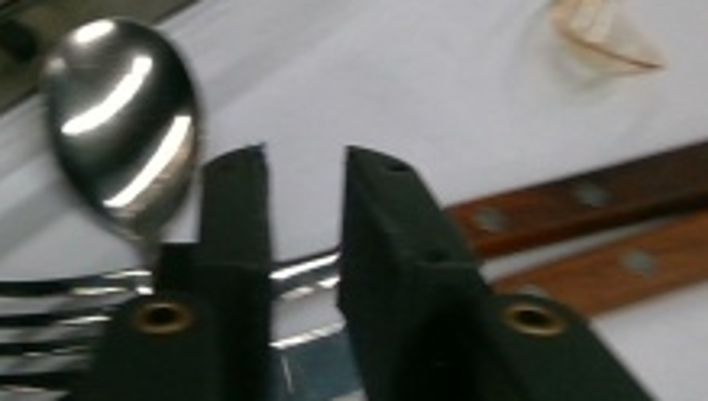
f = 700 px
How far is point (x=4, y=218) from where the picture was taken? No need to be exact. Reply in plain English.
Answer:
Seen from the camera, point (x=4, y=218) lies at a depth of 15 cm.
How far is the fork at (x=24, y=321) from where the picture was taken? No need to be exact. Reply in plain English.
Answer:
Seen from the camera, the fork at (x=24, y=321) lies at a depth of 13 cm.
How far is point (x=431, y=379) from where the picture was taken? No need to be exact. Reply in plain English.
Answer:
Seen from the camera, point (x=431, y=379) lies at a depth of 8 cm.
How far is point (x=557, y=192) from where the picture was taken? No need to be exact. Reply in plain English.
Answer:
Seen from the camera, point (x=557, y=192) lies at a depth of 17 cm.
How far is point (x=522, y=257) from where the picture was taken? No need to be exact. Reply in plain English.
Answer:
Seen from the camera, point (x=522, y=257) lies at a depth of 17 cm.
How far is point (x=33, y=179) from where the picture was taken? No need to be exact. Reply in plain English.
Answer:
Seen from the camera, point (x=33, y=179) lies at a depth of 15 cm.
